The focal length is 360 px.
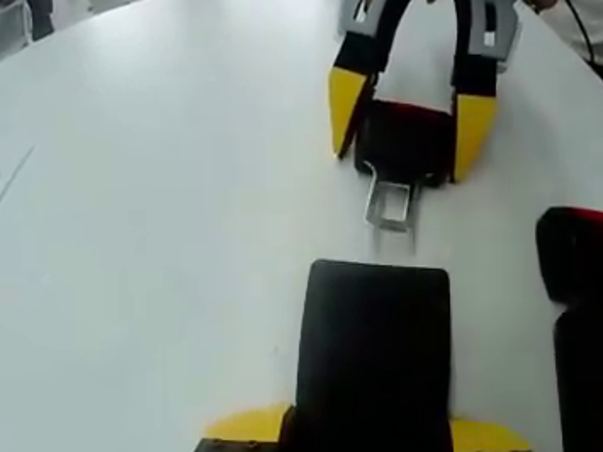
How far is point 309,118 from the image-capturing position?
22.7 cm

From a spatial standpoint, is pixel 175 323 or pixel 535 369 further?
pixel 175 323

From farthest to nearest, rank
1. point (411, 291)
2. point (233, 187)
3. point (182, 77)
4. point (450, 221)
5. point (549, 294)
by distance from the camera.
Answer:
1. point (182, 77)
2. point (233, 187)
3. point (450, 221)
4. point (549, 294)
5. point (411, 291)

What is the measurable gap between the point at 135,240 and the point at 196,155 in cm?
6.6

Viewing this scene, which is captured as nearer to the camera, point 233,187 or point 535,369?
point 535,369

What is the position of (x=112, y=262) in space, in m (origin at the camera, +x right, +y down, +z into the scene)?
(-0.101, 0.018, 0.172)

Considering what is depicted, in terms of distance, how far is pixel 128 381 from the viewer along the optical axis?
13.4cm

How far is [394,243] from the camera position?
163 mm

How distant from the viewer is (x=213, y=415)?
12.4cm

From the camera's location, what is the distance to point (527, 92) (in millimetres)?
242

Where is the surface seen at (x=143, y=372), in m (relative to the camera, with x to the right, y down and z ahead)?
(-0.071, 0.061, 0.136)

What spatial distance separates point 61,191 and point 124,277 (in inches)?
4.24

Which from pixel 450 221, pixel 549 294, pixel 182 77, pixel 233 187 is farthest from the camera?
pixel 182 77

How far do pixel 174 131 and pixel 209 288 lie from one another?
129 mm

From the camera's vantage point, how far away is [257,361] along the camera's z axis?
0.446ft

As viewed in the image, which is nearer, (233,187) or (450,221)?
(450,221)

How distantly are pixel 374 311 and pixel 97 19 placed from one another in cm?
70.0

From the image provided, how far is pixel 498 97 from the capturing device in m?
0.24

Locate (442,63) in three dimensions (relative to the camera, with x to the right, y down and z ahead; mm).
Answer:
(116, -142, 269)

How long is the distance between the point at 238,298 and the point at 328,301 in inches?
2.19

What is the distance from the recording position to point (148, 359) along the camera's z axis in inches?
5.50

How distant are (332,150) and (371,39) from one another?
0.07 metres

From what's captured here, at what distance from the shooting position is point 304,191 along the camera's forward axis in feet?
0.62
